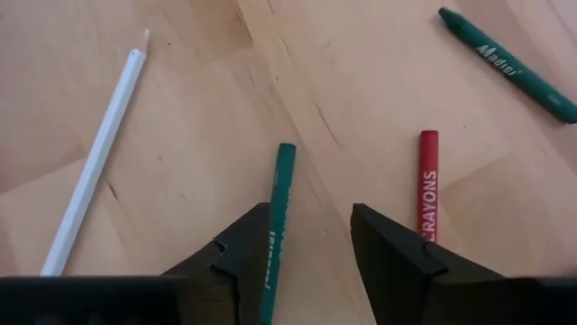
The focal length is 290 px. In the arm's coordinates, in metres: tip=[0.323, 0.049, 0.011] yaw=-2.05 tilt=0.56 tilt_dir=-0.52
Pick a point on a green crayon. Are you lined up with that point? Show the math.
Green crayon: at (280, 217)
Where the gripper would land: (307, 215)
Error right in the picture ≈ -0.013 m
Error up in the picture ≈ -0.001 m
Picture right, in the arm's axes = (cos(yaw), sin(yaw)) = (cos(-2.05), sin(-2.05)) = (-0.461, -0.887)
Picture up, in the arm's axes = (-sin(yaw), cos(yaw)) = (0.887, -0.461)
Move = error right × picture right + error up × picture up = -0.013 × (-0.461, -0.887) + (-0.001) × (0.887, -0.461) = (0.005, 0.012) m
Goal = tip + move = (0.323, 0.049) + (0.005, 0.012) = (0.328, 0.061) m
Length of the move = √(0.005² + 0.012²) = 0.013 m
Lined up (within 0.02 m)? 0.013 < 0.02, so yes
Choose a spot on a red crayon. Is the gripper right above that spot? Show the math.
Red crayon: at (428, 184)
Where the gripper would land: (307, 215)
Error right in the picture ≈ 0.055 m
Error up in the picture ≈ 0.014 m
Picture right, in the arm's axes = (cos(yaw), sin(yaw)) = (cos(-2.05), sin(-2.05)) = (-0.461, -0.887)
Picture up, in the arm's axes = (-sin(yaw), cos(yaw)) = (0.887, -0.461)
Move = error right × picture right + error up × picture up = 0.055 × (-0.461, -0.887) + 0.014 × (0.887, -0.461) = (-0.013, -0.055) m
Goal = tip + move = (0.323, 0.049) + (-0.013, -0.055) = (0.310, -0.006) m
Length of the move = √((-0.013)² + (-0.055)²) = 0.057 m
Lined up (within 0.02 m)? 0.057 ≥ 0.02, so no
